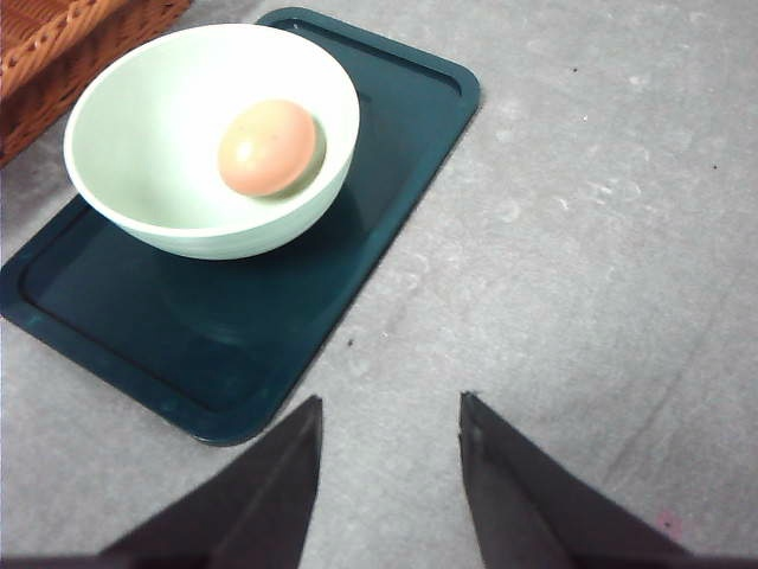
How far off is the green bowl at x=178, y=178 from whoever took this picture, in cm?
28.5 cm
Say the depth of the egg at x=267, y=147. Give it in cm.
26.4 cm
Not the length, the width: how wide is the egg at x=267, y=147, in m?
0.056 m
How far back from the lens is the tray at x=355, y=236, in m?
0.286 m
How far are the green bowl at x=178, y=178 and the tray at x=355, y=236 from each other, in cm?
9.9 cm
